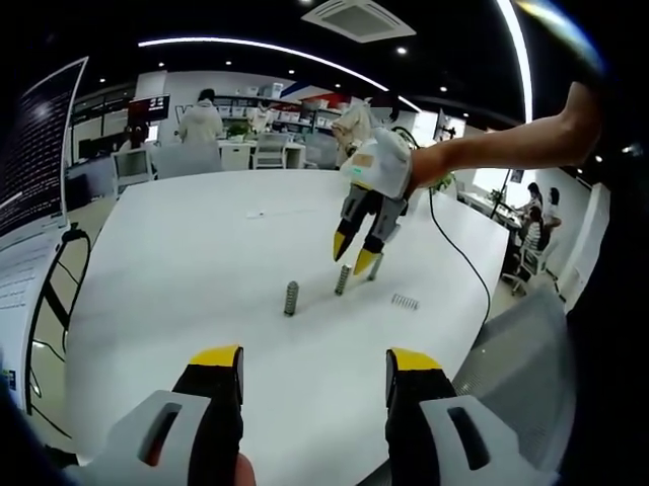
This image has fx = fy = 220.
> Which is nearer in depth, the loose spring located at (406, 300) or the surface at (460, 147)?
the surface at (460, 147)
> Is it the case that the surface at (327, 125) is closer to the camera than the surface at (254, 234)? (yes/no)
no
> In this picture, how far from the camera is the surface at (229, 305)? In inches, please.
about 11.7 inches
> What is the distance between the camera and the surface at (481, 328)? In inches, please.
about 13.4 inches
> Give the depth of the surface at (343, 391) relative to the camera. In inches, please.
about 8.4 inches
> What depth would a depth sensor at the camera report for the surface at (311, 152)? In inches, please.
about 101.1 inches
